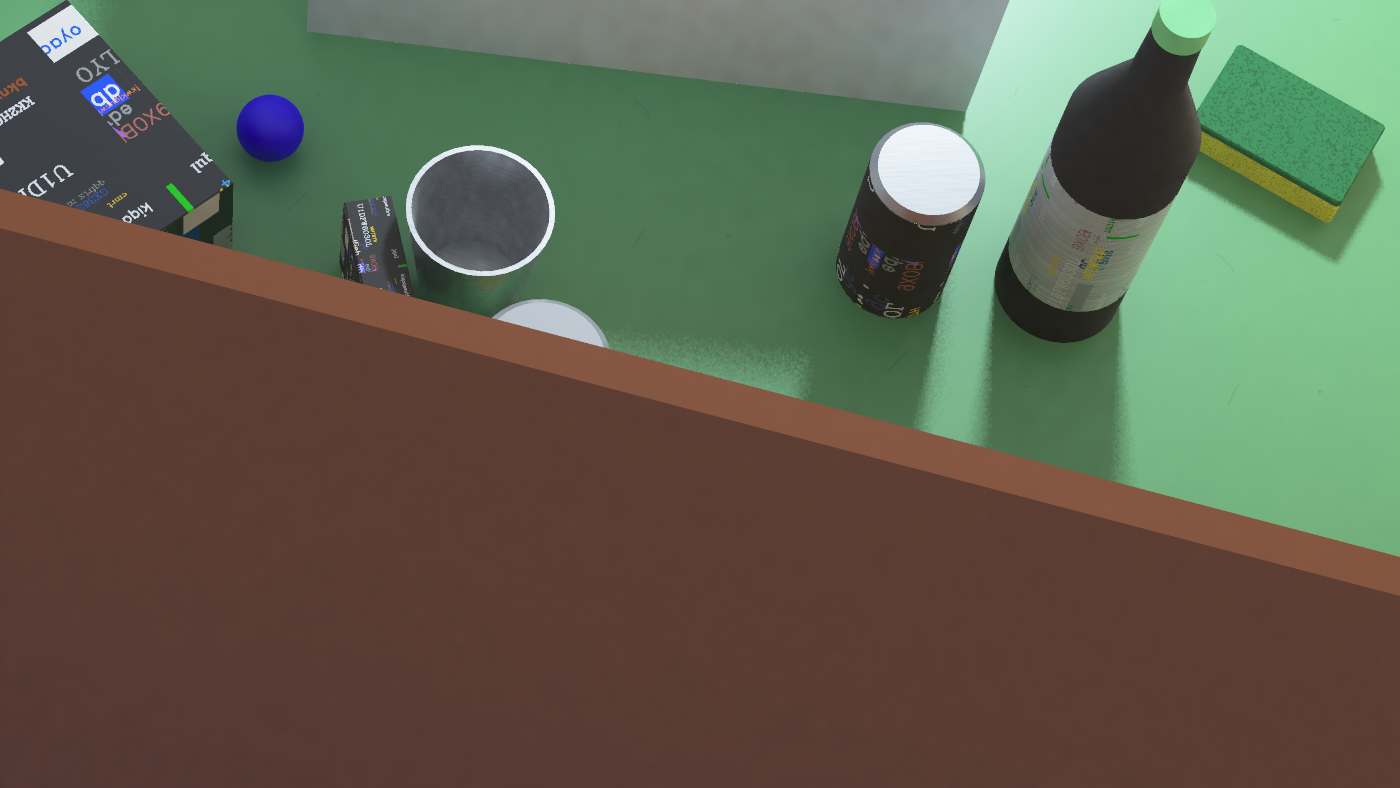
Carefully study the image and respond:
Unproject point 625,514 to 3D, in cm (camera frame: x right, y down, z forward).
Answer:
(-3.7, 6.0, 171.0)

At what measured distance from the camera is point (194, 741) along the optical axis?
2.14 meters

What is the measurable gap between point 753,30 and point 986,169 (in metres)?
0.17

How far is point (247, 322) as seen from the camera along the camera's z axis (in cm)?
161.7

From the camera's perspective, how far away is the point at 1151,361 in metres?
2.01

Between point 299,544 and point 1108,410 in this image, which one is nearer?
point 299,544

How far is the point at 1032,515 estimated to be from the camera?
5.285 ft

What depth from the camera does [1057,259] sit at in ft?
6.32

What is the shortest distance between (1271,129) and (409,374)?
665 millimetres

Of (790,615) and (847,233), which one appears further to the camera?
(847,233)

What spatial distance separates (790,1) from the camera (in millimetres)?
1970

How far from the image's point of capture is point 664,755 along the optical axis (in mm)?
1986

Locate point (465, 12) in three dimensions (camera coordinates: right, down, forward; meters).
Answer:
(-0.138, -0.224, 2.002)

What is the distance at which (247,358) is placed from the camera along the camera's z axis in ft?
5.42

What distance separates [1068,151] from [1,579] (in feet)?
2.17

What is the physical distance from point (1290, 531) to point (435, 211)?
568 millimetres
